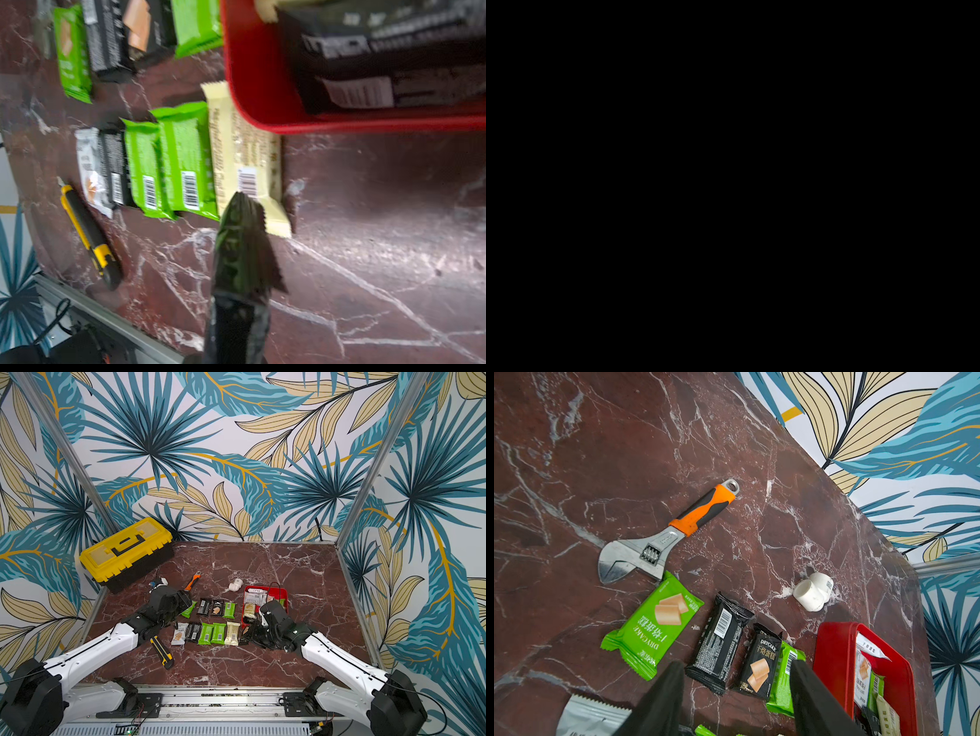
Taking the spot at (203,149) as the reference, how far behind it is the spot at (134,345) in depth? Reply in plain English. Around 6.2 inches deeper.
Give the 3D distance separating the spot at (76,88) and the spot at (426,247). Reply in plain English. Looks like 12.4 inches.
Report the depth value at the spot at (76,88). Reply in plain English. The camera is 11.4 inches from the spot at (76,88).
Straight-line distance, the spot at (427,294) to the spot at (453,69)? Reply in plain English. About 3.9 inches apart.
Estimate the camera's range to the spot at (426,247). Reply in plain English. It's about 5.7 inches away.
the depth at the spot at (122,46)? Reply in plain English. Its depth is about 9.4 inches.
